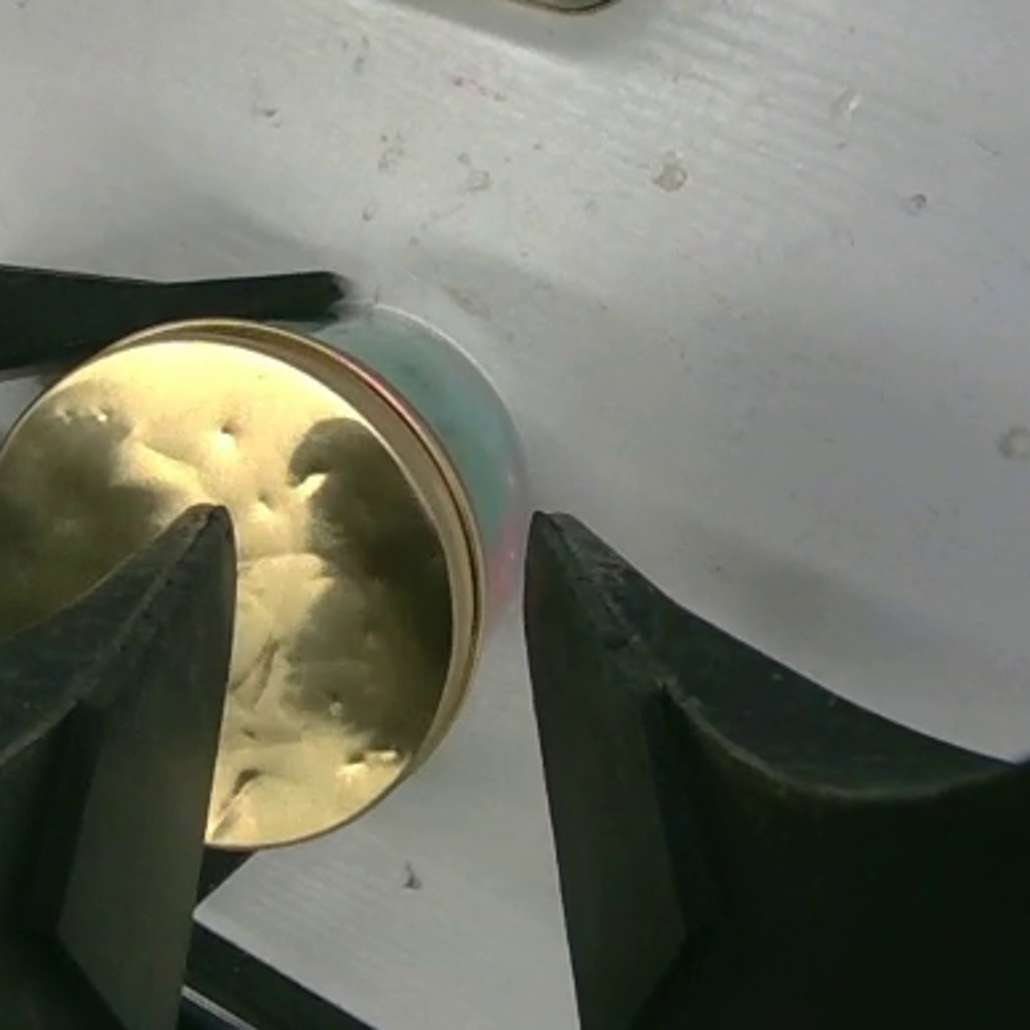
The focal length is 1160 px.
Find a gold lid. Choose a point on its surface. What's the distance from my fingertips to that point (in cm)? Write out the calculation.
Where the fingertips would meet: at (375, 532), depth: about 14.9 cm
Gold lid: at (222, 416), depth: about 17.2 cm
Ahead = object depth - fingertip depth = 17.2 - 14.9 = 2.3 cm
Right of the fingertips: about -2.3 cm
Down from the fingertips: about -1.4 cm
Straight-line distance = sqrt(ahead^2 + right^2 + down^2) = sqrt(2.3^2 + (-2.3)^2 + (-1.4)^2) = 3.5 cm
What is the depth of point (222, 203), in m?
0.238
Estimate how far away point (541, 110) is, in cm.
22.0
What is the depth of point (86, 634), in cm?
9.9
